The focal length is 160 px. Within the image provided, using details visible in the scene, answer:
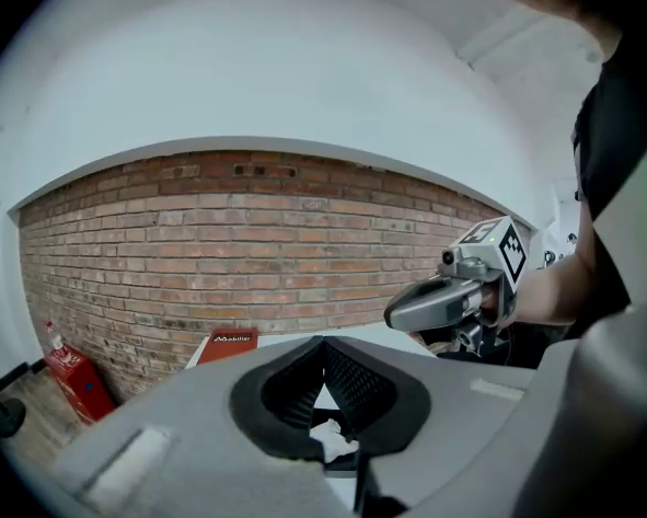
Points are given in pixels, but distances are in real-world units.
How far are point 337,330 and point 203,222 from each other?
68.0 cm

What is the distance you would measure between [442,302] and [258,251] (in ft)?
1.824

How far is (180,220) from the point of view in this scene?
0.477 m

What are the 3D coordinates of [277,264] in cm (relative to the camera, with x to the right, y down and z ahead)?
(-16.8, 2.0, 58.9)

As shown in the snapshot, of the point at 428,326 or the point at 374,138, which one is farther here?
the point at 374,138

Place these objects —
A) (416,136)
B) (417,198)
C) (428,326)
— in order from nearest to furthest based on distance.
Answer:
(428,326)
(416,136)
(417,198)

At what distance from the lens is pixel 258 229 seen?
1.833 ft

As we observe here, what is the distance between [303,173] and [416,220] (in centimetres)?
56.2

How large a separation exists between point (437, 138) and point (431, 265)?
0.620m

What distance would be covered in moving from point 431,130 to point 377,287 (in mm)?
751

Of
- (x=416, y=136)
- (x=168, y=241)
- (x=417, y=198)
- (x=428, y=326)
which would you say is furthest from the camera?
(x=417, y=198)

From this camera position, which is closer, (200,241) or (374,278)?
(200,241)

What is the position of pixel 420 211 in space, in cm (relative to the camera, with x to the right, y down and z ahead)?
(48.0, -23.1, 73.3)

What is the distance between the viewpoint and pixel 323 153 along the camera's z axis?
518mm

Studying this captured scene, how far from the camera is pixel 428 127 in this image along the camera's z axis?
538 mm

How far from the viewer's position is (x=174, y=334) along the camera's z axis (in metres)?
0.503

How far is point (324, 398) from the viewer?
13.32 inches

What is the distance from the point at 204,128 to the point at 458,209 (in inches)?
49.28

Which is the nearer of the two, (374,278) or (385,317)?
(385,317)

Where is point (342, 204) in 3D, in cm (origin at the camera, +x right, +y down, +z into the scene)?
(7.3, -21.5, 62.7)

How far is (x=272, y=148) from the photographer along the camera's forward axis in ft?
1.558

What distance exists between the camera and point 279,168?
55.0cm

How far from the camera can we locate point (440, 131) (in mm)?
558
